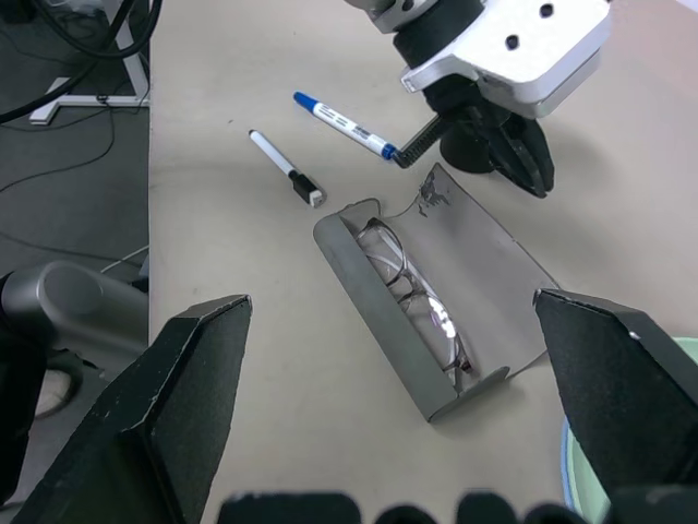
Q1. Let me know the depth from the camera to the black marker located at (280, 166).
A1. around 362 millimeters

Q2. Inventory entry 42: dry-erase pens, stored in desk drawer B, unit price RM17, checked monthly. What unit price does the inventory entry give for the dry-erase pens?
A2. The unit price is RM17.

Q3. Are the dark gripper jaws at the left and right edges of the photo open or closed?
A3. The gripper jaws are open.

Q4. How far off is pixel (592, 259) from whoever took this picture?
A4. around 326 millimeters

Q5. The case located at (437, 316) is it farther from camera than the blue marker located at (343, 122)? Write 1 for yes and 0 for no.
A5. 0

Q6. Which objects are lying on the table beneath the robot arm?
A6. There is an open grey case with eyeglasses inside, a marker with a blue cap and a marker with a black cap.

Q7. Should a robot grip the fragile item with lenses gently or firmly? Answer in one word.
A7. Gently

